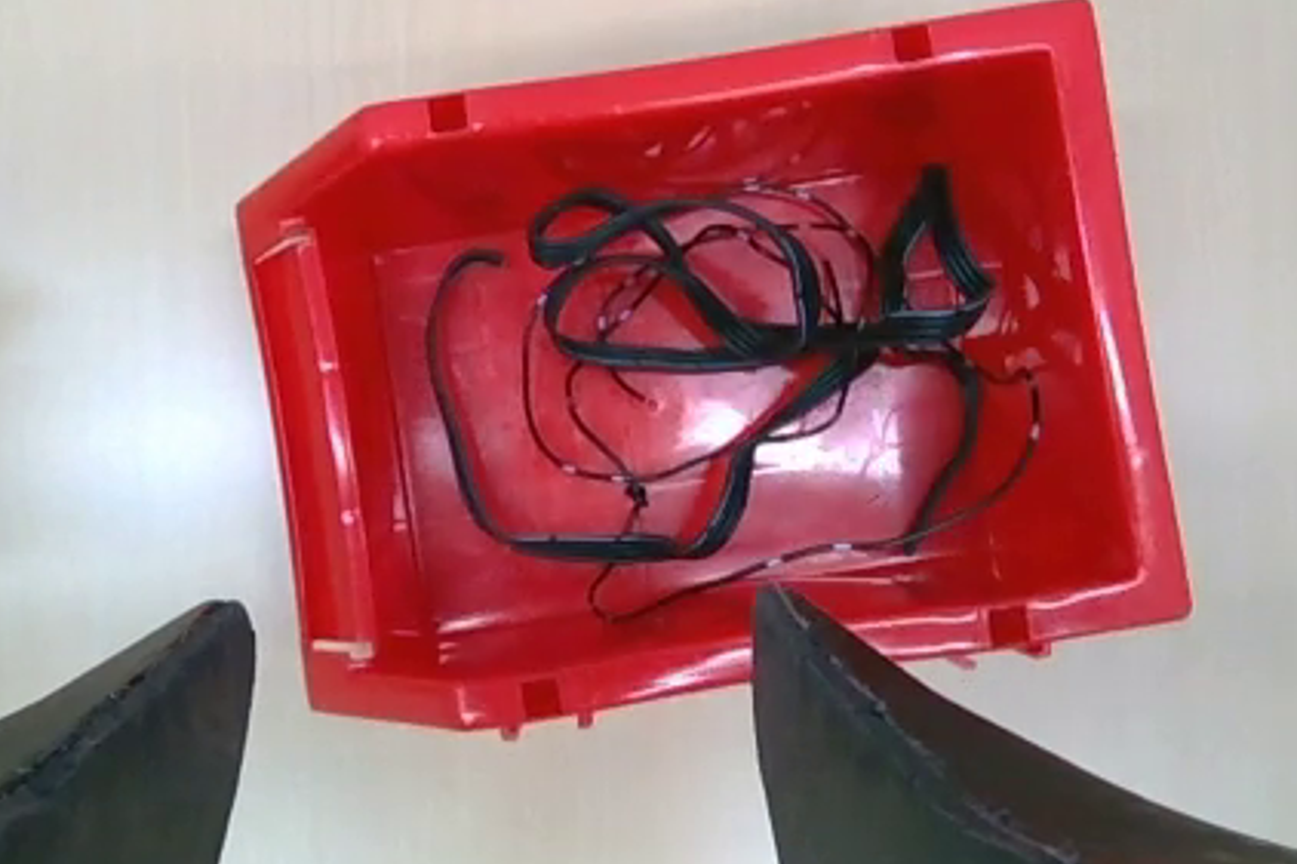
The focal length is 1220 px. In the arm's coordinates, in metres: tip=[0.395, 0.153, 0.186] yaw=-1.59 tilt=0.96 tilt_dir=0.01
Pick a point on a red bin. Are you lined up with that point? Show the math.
Red bin: at (444, 628)
Where the gripper would land if lowered vertically: (551, 594)
Gap right in the picture ~ -0.027 m
Gap up in the picture ~ -0.009 m
Picture right, in the arm's axes = (cos(yaw), sin(yaw)) = (cos(-1.59), sin(-1.59)) = (-0.019, -1.000)
Picture up, in the arm's axes = (-sin(yaw), cos(yaw)) = (1.000, -0.019)
Move = gap right * picture right + gap up * picture up = -0.027 * (-0.019, -1.000) + (-0.009) * (1.000, -0.019) = (-0.008, 0.027) m
New position = tip + move = (0.395, 0.153) + (-0.008, 0.027) = (0.387, 0.180) m
Distance to move = sqrt((-0.008)**2 + 0.027**2) = 0.028 m
Lined up (within 0.02 m)? 0.028 >= 0.02, so no
